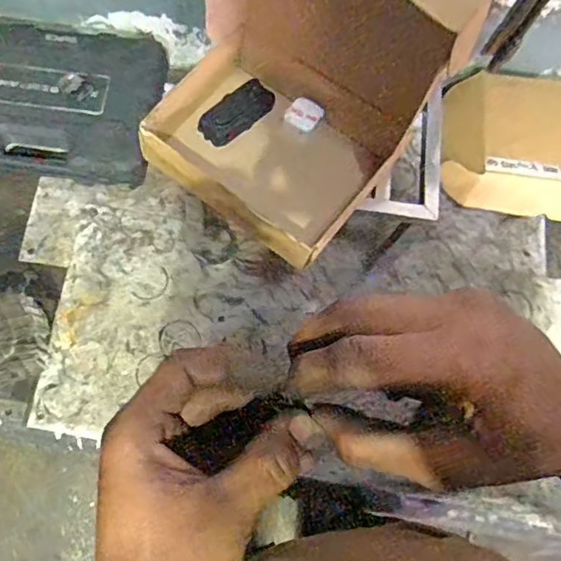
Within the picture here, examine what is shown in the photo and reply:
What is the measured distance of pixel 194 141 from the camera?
73.8cm

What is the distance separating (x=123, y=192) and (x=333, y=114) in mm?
405

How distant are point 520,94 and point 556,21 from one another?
0.368 feet

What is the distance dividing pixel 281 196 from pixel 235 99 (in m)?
0.151

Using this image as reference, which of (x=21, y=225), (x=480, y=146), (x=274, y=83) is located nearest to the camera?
(x=274, y=83)

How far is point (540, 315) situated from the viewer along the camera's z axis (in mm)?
986

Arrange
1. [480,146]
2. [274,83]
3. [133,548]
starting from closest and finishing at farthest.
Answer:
[133,548] < [274,83] < [480,146]

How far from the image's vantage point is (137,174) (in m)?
0.958

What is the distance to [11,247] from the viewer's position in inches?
34.64

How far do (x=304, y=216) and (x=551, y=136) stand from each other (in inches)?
22.70

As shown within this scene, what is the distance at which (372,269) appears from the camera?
0.958 meters

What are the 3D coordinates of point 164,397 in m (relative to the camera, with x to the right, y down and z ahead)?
(-0.054, 0.054, 0.237)

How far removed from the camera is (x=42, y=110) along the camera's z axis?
910 millimetres

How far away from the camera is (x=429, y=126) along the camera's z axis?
31.90 inches

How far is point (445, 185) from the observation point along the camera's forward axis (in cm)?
103.0

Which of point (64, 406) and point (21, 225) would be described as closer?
point (64, 406)

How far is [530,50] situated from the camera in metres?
1.048

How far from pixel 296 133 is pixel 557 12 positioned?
49.0 centimetres

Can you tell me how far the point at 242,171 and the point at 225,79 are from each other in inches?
5.07

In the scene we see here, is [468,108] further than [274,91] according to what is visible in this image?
Yes

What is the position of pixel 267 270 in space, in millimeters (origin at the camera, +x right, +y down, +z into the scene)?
(-29, -16, 921)

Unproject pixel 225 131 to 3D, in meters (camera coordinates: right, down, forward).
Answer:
(-0.082, -0.205, 0.757)

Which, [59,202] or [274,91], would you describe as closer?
[274,91]
